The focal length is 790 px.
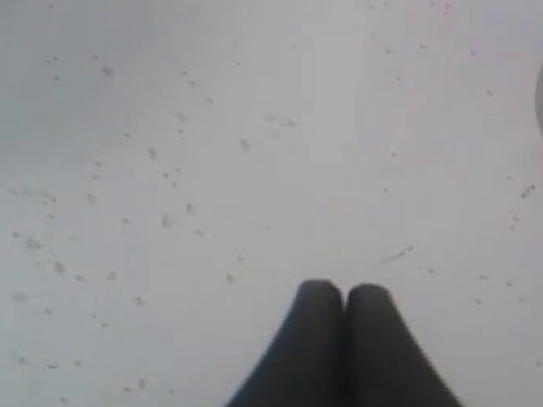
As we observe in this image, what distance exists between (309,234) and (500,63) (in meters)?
0.12

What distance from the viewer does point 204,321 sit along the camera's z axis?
0.33 m

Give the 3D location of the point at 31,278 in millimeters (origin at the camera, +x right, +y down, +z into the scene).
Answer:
(-97, 30, 337)

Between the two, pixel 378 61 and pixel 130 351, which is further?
pixel 378 61

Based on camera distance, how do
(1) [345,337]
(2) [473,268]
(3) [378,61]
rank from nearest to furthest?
(1) [345,337] < (2) [473,268] < (3) [378,61]

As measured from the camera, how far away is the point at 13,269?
33.8 cm

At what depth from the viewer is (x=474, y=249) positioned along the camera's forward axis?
325 millimetres

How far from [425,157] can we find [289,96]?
0.07m

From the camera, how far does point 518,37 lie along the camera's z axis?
0.35 m

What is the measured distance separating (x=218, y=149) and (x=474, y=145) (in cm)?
11.2

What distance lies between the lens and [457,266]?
324 millimetres

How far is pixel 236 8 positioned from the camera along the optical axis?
365mm

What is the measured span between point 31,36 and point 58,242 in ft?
0.32

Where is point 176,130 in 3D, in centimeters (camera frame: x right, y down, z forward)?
(-4.1, -3.2, 35.0)

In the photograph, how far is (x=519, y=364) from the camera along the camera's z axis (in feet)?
1.02

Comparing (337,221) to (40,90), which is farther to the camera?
(40,90)

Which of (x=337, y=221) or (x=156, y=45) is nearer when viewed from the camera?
(x=337, y=221)

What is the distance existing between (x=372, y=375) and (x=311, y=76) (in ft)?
0.89

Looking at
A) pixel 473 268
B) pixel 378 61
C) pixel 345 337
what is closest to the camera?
pixel 345 337

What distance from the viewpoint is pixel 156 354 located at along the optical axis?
12.76 inches

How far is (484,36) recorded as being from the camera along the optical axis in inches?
13.87

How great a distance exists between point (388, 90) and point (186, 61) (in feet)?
0.30

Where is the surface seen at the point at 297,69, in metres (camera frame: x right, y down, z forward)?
(0.011, -0.060, 0.354)
